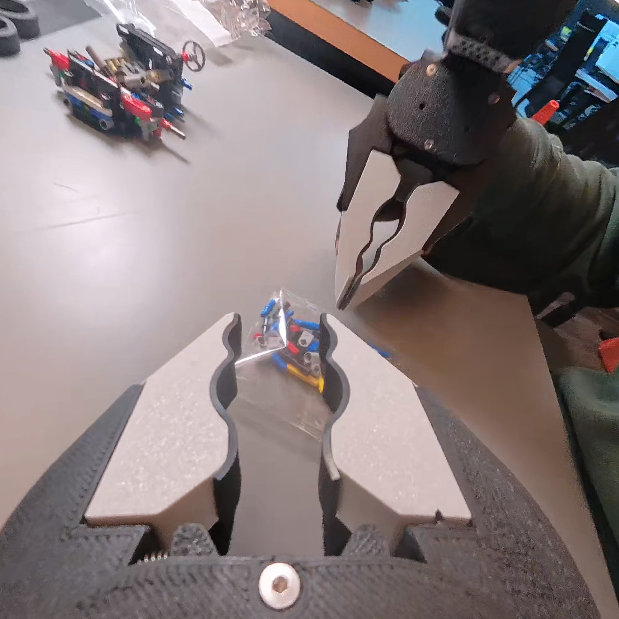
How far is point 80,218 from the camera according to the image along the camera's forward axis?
223 mm

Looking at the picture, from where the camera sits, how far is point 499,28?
17.7 centimetres

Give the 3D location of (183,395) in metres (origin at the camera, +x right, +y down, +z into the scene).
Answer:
(-0.034, 0.023, 0.086)

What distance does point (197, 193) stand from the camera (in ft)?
0.956

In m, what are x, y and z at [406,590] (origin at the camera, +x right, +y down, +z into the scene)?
(0.014, 0.041, 0.046)

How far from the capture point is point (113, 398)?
6.37 inches

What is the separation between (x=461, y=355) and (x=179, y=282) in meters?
0.239

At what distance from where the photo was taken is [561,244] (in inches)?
14.76

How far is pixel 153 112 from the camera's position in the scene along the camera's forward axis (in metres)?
0.297

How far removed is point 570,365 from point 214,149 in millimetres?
534

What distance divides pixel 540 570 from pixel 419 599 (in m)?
0.023

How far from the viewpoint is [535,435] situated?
0.931 ft

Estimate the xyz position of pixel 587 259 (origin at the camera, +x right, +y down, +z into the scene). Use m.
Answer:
(0.275, -0.044, 0.381)

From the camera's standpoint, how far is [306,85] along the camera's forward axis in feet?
1.793

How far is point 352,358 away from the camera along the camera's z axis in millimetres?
106
